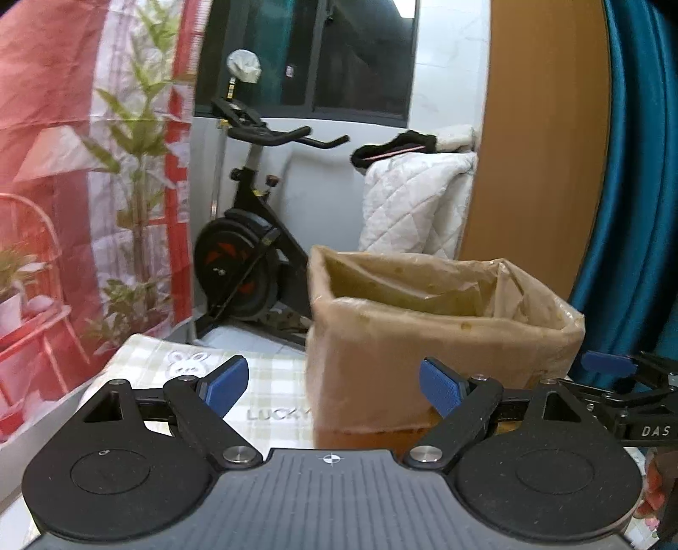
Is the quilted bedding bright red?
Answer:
No, the quilted bedding is white.
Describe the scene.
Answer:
A gripper with blue-tipped jaws faces a box-shaped container covered in brown plastic, on a surface with a pale checked cloth. Behind it are an exercise bike, a pile of bedding and a dark window. A printed red and white sheet hangs on the left, and a blue curtain hangs on the right.
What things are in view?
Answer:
In view are a plastic-covered container, a checked cloth, an exercise bike, a white quilt, a window, a brown panel, a printed sheet, a blue curtain and grippers.
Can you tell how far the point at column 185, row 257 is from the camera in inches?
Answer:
37.5 inches
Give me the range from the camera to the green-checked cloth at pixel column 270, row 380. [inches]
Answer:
17.3 inches
